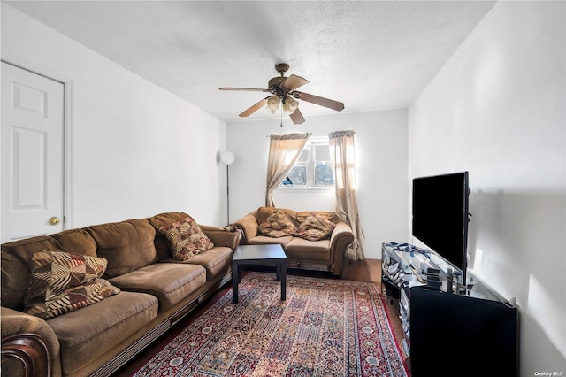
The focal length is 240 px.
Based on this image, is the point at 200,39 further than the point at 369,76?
No

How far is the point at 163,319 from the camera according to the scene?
6.51 feet

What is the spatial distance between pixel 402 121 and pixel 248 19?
3197 mm

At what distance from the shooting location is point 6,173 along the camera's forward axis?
1.76 m

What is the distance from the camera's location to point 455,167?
2.30 metres

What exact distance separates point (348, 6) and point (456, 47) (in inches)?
48.7

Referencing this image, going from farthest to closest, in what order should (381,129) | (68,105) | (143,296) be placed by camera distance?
(381,129), (68,105), (143,296)

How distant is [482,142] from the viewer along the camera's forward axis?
6.00 ft

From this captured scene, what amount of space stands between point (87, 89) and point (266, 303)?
273 centimetres

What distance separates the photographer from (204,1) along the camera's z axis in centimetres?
166

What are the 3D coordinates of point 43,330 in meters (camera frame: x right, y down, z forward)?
(-1.18, 0.70, 1.20)

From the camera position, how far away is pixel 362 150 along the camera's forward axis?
424cm

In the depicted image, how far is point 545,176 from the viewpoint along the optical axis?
123 centimetres

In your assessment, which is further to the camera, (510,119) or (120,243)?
(120,243)

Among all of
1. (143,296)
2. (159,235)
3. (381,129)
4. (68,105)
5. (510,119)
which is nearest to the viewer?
(510,119)

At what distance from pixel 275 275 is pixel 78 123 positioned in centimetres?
277

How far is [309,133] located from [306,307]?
2993mm

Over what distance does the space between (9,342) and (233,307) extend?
167 cm

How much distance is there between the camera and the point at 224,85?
308 centimetres

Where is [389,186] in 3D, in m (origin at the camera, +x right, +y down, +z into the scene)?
(1.82, -0.04, 4.14)

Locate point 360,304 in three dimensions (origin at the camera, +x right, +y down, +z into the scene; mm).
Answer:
(814, 1223, 2553)

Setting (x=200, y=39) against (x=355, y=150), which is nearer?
(x=200, y=39)

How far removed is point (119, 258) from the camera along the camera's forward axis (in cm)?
222
